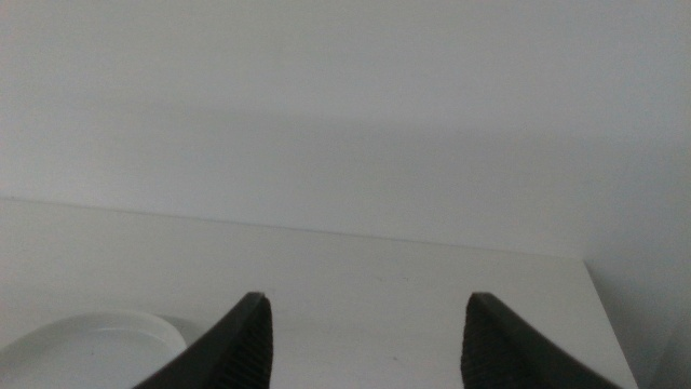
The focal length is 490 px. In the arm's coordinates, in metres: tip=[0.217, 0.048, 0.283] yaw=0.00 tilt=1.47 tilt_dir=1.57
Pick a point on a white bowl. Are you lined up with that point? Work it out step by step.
White bowl: pixel (97, 345)
Spot straight below the gripper: below the picture
Error right in the picture ≈ -0.245 m
Error up in the picture ≈ 0.269 m
Picture right, in the arm's axes = (cos(yaw), sin(yaw)) = (cos(0.00), sin(0.00)) = (1.000, 0.000)
Picture up, in the arm's axes = (-sin(yaw), cos(yaw)) = (0.000, 1.000)
Move = error right × picture right + error up × picture up = -0.245 × (1.000, 0.000) + 0.269 × (0.000, 1.000) = (-0.245, 0.269) m
New position = tip + move = (0.217, 0.048) + (-0.245, 0.269) = (-0.028, 0.317) m
Length of the move = √((-0.245)² + 0.269²) = 0.364 m
Lined up (within 0.02 m)? 0.364 ≥ 0.02, so no
